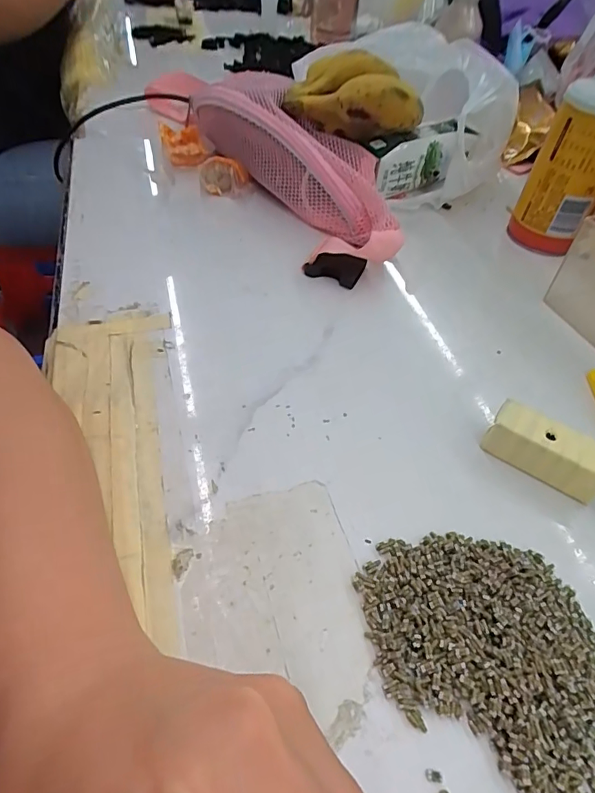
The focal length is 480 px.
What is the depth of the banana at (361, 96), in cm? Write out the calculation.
Opposite edges: (282, 104), (422, 105)
Actual size ≈ 12.7 cm
Size in the image = √((422 - 282)² + (105 - 104)²) = 140 px
Distance from the camera = focal length × actual size / size in the image = 480 × 12.7 / 140 = 43.5 cm
